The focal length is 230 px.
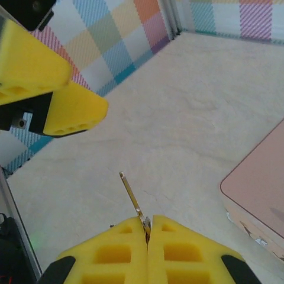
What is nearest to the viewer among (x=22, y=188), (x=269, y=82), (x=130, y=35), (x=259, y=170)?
(x=259, y=170)

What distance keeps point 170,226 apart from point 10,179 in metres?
0.640

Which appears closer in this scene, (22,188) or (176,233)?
(176,233)

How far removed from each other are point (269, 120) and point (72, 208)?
42.4 cm

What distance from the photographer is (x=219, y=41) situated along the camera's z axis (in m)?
0.659

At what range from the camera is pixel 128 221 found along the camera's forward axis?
8.5 cm

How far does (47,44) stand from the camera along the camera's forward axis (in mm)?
607

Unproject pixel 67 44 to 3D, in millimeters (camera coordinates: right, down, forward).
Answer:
(-205, -270, 640)

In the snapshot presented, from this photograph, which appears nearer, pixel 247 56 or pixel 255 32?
pixel 247 56

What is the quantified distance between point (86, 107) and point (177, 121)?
344 millimetres

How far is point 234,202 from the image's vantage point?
0.277 metres

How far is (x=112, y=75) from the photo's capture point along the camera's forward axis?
768 mm

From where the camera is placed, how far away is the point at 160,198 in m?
0.416

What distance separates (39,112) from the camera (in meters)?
0.209

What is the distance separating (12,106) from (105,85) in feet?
1.952

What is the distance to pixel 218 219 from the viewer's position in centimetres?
35.5

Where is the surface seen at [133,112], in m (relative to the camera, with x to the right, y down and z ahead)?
(-0.020, -0.077, 0.598)

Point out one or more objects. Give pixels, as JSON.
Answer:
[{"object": "key", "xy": [132, 194]}]
